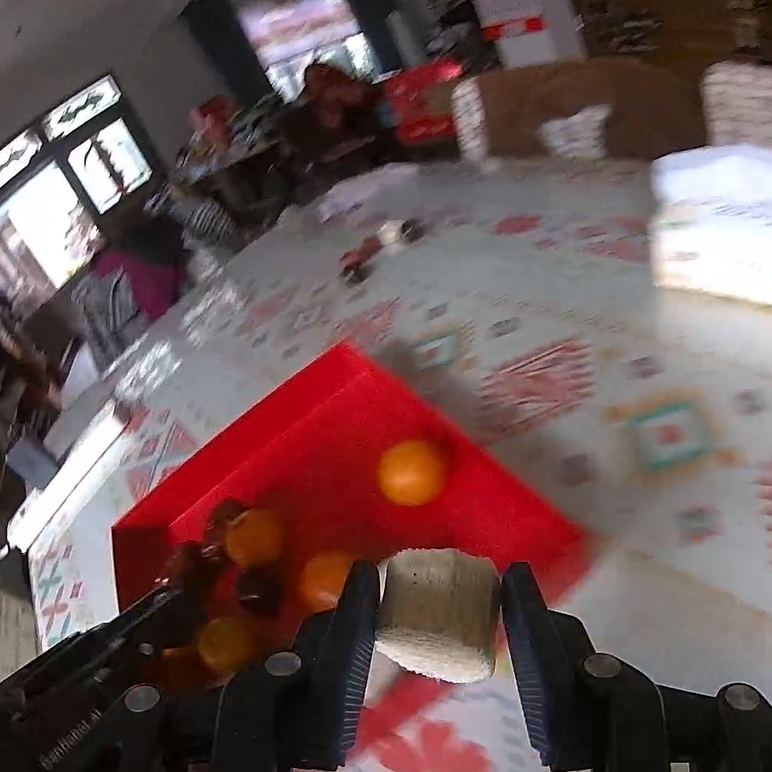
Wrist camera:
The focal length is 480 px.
What gripper opening do I need for the orange at (414, 466)? The width of the orange at (414, 466) is 35 mm.
What is the depth value of the orange at (414, 466)? Relative to the camera, the orange at (414, 466) sits at a depth of 240 mm.
